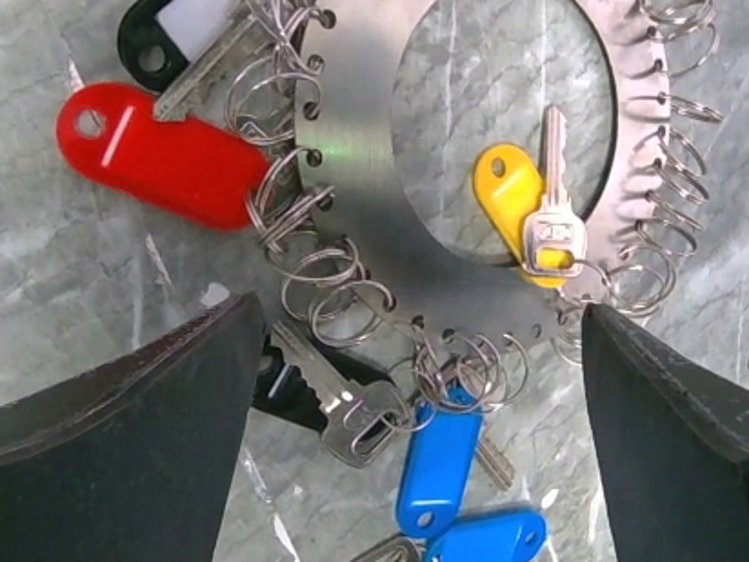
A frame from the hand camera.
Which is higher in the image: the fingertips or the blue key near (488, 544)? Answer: the fingertips
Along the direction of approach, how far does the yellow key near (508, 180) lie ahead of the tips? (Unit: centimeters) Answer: 7
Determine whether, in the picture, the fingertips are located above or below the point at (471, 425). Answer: above
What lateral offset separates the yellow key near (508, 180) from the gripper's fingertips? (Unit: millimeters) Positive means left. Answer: -23
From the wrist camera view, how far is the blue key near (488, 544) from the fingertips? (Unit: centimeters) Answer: 12
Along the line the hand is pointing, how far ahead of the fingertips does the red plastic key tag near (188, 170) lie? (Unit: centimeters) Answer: 3
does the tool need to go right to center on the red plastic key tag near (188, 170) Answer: no
